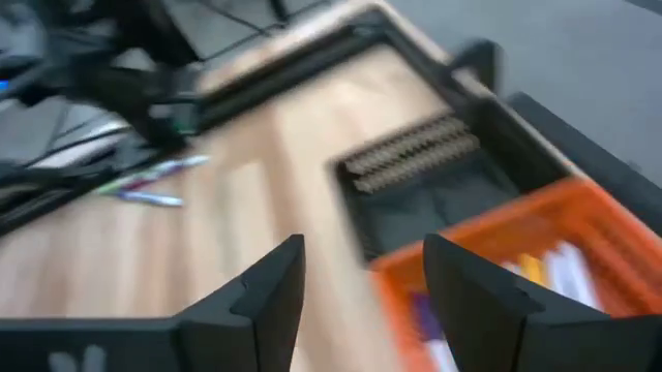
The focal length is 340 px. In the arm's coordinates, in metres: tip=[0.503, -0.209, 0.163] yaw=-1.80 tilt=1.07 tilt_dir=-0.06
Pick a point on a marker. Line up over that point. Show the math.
Marker: pixel (161, 200)
Going straight down, the gripper lands at: (408, 341)
Error right in the image ≈ -0.292 m
Error up in the image ≈ 0.203 m
Image right, in the arm's axes = (cos(yaw), sin(yaw)) = (cos(-1.80), sin(-1.80)) = (-0.227, -0.974)
Image up, in the arm's axes = (-sin(yaw), cos(yaw)) = (0.974, -0.227)
Move = error right · image right + error up · image up = -0.292 · (-0.227, -0.974) + 0.203 · (0.974, -0.227) = (0.264, 0.238) m
New position = tip + move = (0.503, -0.209) + (0.264, 0.238) = (0.767, 0.029) m
Distance to move = √(0.264² + 0.238²) = 0.355 m
Already lined up (within 0.02 m)? 0.355 ≥ 0.02, so no
